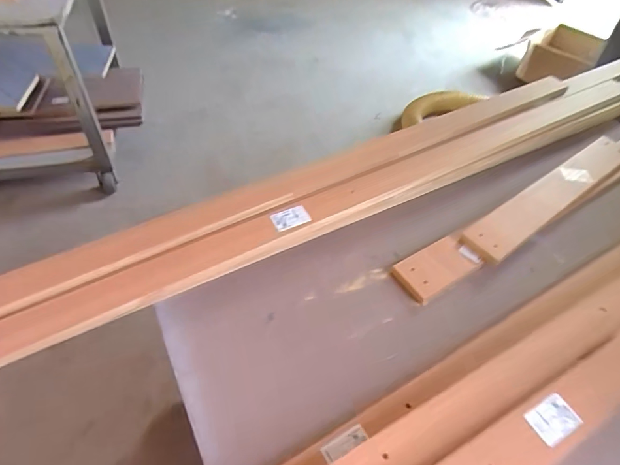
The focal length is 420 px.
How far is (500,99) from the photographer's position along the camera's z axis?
1.001m

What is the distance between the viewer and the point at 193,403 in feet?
1.917

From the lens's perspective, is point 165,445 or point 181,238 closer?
point 181,238

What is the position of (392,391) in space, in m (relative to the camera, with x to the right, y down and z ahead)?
(0.114, 0.219, 0.573)

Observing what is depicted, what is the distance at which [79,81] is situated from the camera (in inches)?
56.45

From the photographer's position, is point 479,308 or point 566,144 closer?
point 479,308

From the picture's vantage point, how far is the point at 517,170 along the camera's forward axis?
94.9 centimetres

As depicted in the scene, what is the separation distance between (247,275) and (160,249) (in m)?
0.146

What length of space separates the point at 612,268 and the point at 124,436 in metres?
1.271

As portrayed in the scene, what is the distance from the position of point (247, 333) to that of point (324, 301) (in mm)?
133

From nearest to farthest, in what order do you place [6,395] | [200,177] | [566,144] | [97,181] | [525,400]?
[525,400]
[566,144]
[6,395]
[97,181]
[200,177]

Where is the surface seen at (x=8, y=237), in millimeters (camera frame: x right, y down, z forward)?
(-1219, 20, 1756)

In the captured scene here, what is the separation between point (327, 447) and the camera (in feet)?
1.712

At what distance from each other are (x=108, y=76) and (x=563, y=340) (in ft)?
5.750

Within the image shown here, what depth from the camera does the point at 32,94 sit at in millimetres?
1571

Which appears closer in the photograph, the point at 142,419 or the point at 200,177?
the point at 142,419

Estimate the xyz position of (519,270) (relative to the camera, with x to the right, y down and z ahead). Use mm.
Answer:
(377, 68, 739)

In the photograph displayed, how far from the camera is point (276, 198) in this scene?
29.16 inches

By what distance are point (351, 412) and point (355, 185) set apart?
0.390 meters

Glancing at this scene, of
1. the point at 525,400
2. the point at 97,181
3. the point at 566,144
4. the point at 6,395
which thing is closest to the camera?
the point at 525,400

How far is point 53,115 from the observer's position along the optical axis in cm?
163.8

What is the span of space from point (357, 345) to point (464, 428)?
0.192 m

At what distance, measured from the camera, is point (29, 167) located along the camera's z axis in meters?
1.596
